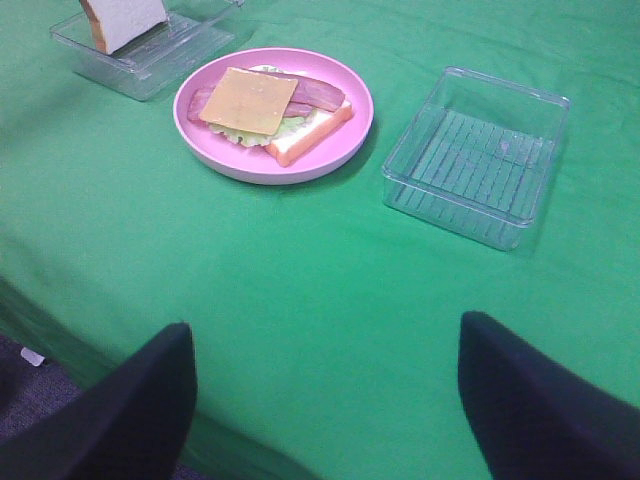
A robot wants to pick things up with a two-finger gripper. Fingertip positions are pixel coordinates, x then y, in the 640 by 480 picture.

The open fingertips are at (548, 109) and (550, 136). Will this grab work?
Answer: No

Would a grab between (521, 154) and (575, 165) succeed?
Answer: Yes

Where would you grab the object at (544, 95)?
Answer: [[401, 129], [424, 137]]

